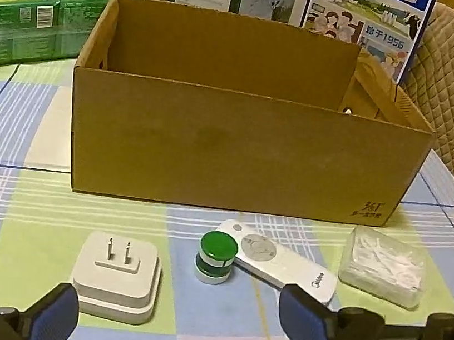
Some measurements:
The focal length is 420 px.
Input: Would turning the camera to the left make the white plug adapter drift toward the edge of the frame?
Output: no
Input: With x increasing toward the image's left edge, which of the white remote or the white plug adapter has the larger x?
Output: the white plug adapter
Input: If the length of the white plug adapter is found by multiplying the length of the cardboard box at (207, 108) by some factor, would a factor bigger than 1 be wrong?
Output: yes
Input: If the robot must push one through a tight opening, which is the riskier choice, the white plug adapter or the cardboard box at (207, 108)?
Output: the cardboard box
